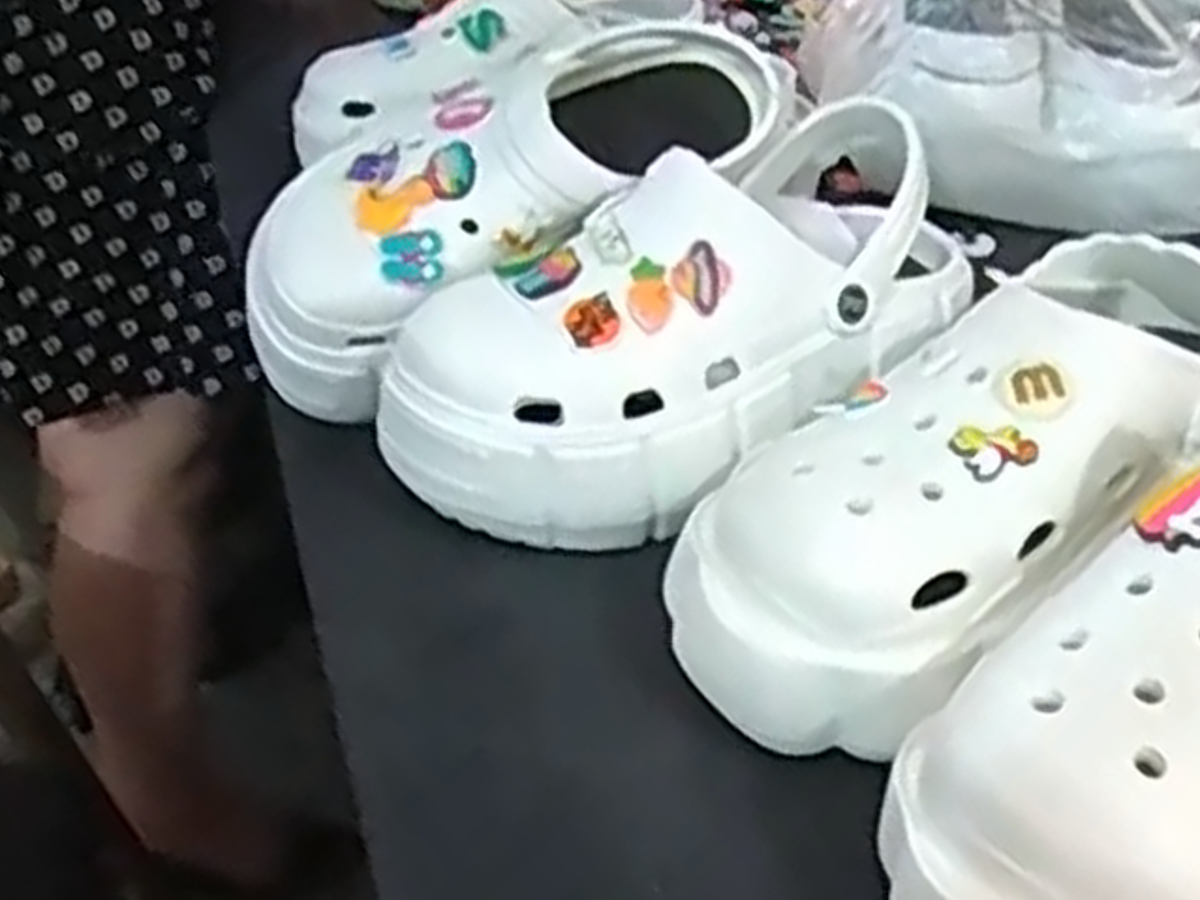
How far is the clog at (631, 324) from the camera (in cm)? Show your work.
Opposite edges: (393, 476), (925, 152)
Physical size ≈ 24.4 cm
Apparent size = sqrt((925 - 393)^2 + (476 - 152)^2) = 623 px
Focal length ≈ 1420 px
Depth = focal length * physical size / apparent size = 1420 * 24.4 / 623 = 55.6 cm
